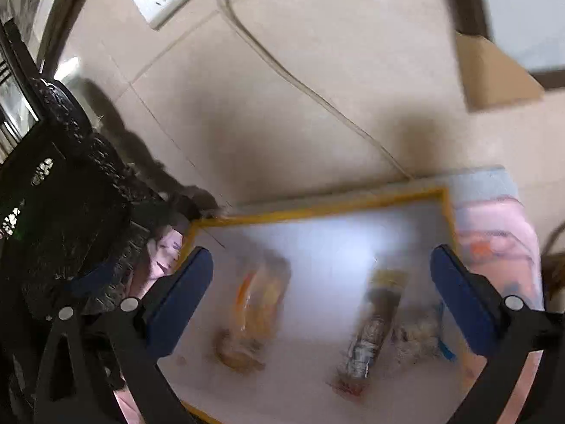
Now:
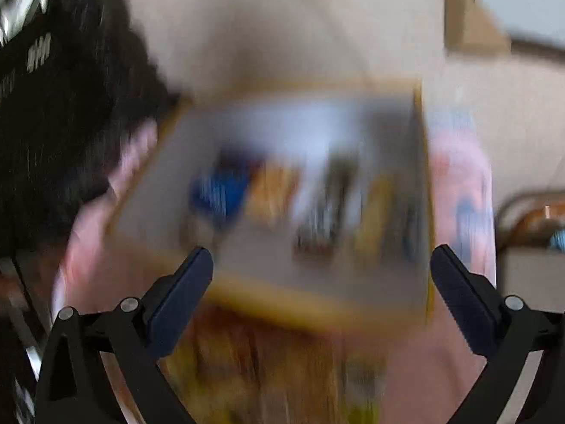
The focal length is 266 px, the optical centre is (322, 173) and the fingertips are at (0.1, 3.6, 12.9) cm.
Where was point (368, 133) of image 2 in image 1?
[405, 234]
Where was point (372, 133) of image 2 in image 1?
[409, 233]
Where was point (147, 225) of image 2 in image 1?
[182, 350]
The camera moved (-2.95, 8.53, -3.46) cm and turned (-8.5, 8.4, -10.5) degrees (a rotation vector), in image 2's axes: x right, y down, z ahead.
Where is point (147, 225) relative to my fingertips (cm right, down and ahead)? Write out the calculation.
In image 1: (182, 350)
Lens distortion: too large to triangulate
Depth by eye ≈ 27.5 cm
Right of the camera ≈ -21.8 cm
Down from the camera ≈ 6.5 cm
From the fingertips = (right, down, depth) - fingertips = (-21.8, 6.5, 27.5) - (0.1, 3.6, 12.9) = (-21.9, 2.9, 14.6) cm
Between the fingers? no
